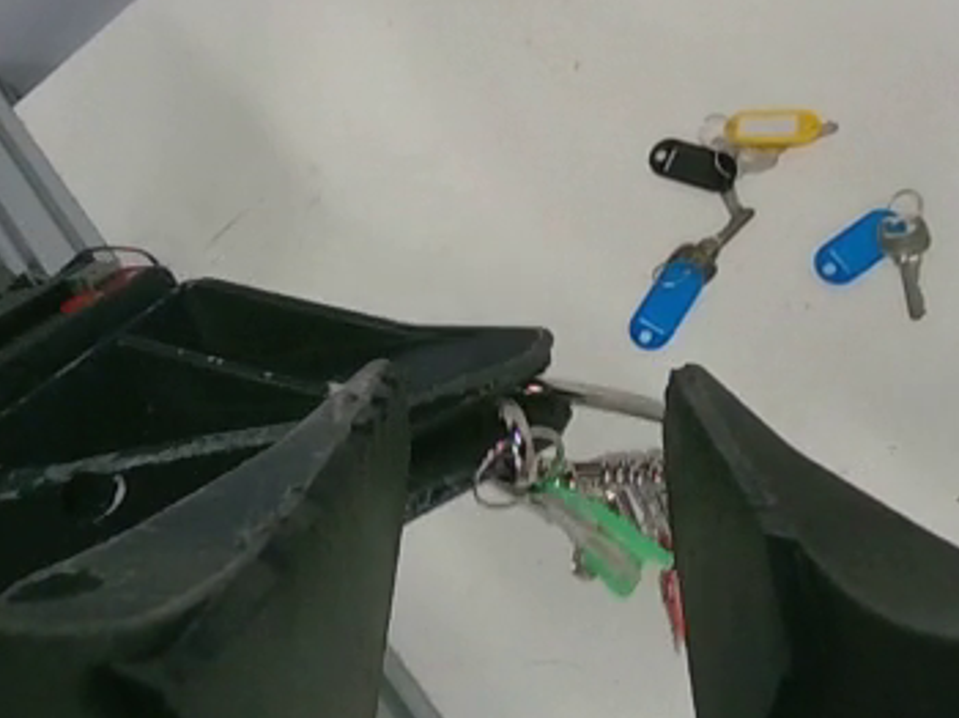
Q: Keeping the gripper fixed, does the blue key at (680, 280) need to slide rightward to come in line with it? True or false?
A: false
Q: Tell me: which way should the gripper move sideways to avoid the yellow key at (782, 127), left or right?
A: left
